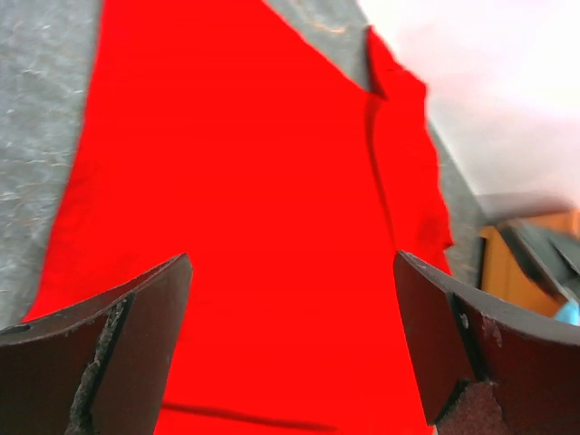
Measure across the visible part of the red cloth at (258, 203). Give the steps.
Actual span ~ 38.1 cm
Opposite edges: (222, 409), (289, 27)
Apparent span = sqrt((289 - 222)**2 + (409 - 27)**2) = 388 px
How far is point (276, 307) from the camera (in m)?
0.338
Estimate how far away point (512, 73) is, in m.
0.514
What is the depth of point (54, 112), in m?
0.227
